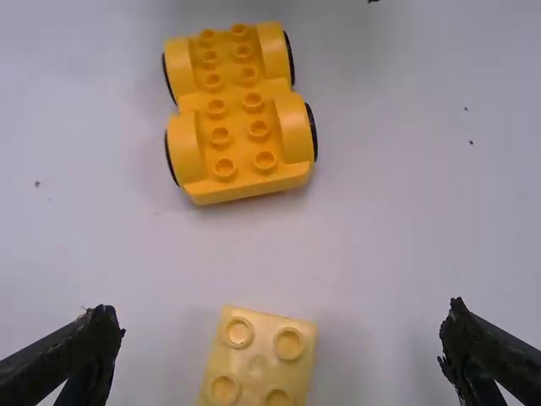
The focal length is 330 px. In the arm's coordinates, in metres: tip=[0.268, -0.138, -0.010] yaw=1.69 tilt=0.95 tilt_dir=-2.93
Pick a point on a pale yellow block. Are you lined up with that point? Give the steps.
Pale yellow block: pixel (258, 363)
Where the gripper would land if it went straight down: (283, 331)
Error right in the picture ~ -0.008 m
Error up in the picture ~ -0.009 m
Picture right, in the arm's axes = (cos(yaw), sin(yaw)) = (cos(1.69), sin(1.69)) = (-0.119, 0.993)
Picture up, in the arm's axes = (-sin(yaw), cos(yaw)) = (-0.993, -0.119)
Move = error right * picture right + error up * picture up = -0.008 * (-0.119, 0.993) + (-0.009) * (-0.993, -0.119) = (0.010, -0.007) m
Goal = tip + move = (0.268, -0.138) + (0.010, -0.007) = (0.278, -0.145) m
Length of the move = sqrt(0.010**2 + (-0.007)**2) = 0.012 m
Lined up (within 0.02 m)? 0.012 < 0.02, so yes
